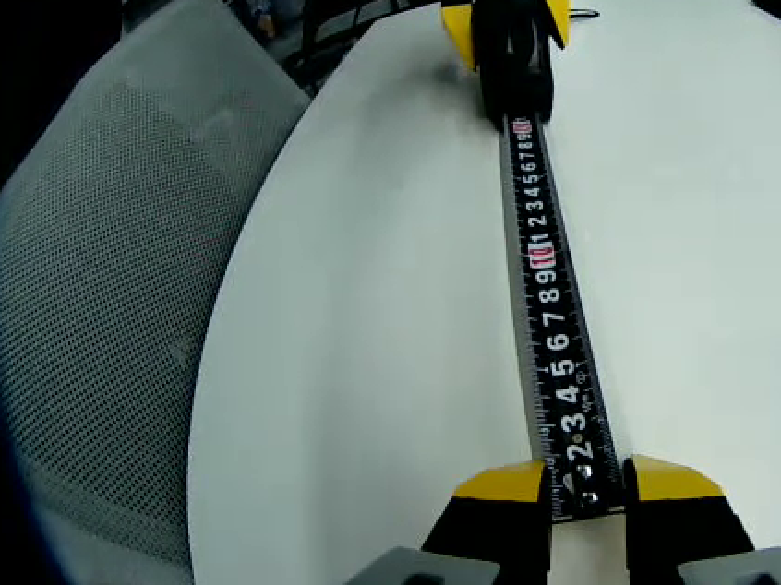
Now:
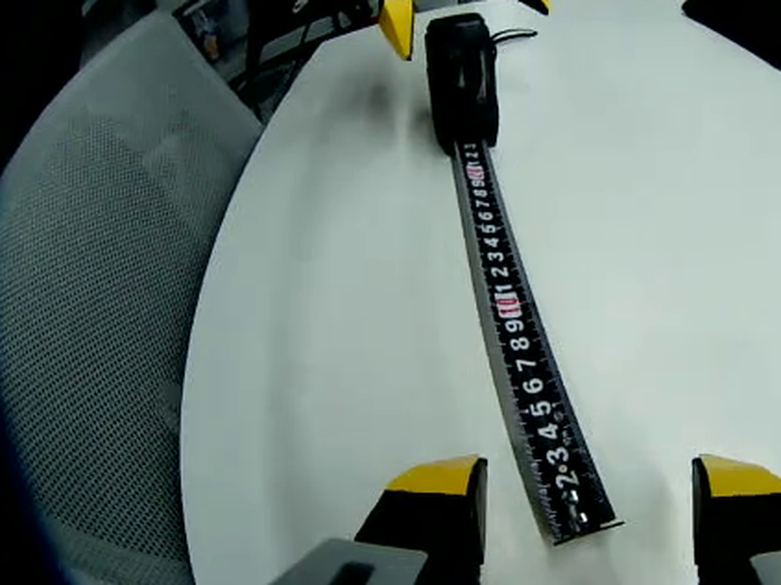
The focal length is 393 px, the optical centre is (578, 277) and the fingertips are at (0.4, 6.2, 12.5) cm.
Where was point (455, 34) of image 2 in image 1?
[505, 3]
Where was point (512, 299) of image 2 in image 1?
[549, 267]
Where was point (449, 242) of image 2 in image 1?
[491, 220]
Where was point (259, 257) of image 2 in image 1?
[292, 235]
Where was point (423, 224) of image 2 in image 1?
[465, 203]
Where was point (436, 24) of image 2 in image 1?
out of view
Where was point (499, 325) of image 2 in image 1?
[530, 296]
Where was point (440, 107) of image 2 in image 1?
[488, 79]
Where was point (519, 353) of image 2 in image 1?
[551, 329]
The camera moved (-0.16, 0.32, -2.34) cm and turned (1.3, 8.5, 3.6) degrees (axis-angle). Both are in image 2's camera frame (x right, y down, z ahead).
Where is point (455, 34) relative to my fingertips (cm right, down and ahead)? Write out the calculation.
Same point in image 1: (505, 3)
Lens distortion: too large to triangulate
Depth by eye ≈ 20.2 cm
Right of the camera ≈ -7.7 cm
Down from the camera ≈ -15.2 cm
From the fingertips = (right, down, depth) - fingertips = (-7.7, -15.2, 20.2) - (0.4, 6.2, 12.5) = (-8.1, -21.4, 7.7) cm
If I closed now, would that point be between the fingertips? no
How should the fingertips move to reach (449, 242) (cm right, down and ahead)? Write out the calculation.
Same point in image 1: (491, 220)
Lens distortion: too large to triangulate
Depth by eye ≈ 20.8 cm
Right of the camera ≈ -7.1 cm
Down from the camera ≈ -1.9 cm
From the fingertips = (right, down, depth) - fingertips = (-7.1, -1.9, 20.8) - (0.4, 6.2, 12.5) = (-7.5, -8.1, 8.3) cm
If I closed now, would that point be between the fingertips? no
